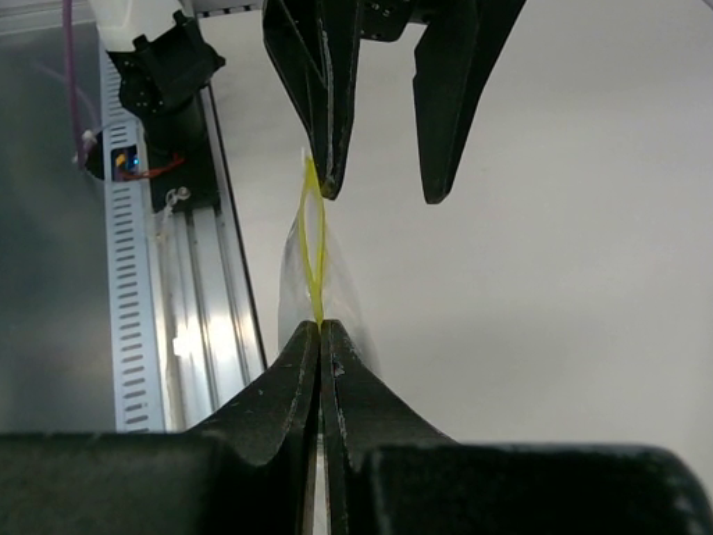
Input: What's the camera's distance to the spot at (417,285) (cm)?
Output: The depth is 52.6 centimeters.
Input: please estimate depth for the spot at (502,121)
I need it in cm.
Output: 64.3 centimeters, roughly.
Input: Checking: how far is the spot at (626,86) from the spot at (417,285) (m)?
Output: Best guess: 0.401 meters.
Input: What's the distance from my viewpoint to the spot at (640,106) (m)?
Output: About 0.667 meters from the camera.
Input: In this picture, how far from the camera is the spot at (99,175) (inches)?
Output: Depth: 22.8 inches.
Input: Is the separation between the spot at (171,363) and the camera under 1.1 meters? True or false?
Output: true
